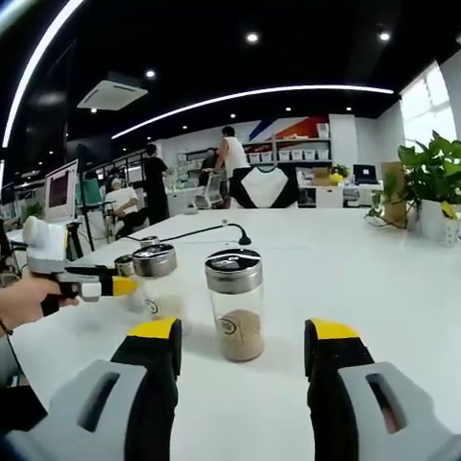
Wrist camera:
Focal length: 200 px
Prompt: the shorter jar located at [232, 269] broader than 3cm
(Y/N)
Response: Y

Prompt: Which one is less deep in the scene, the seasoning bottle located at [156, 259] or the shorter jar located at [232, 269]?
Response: the shorter jar

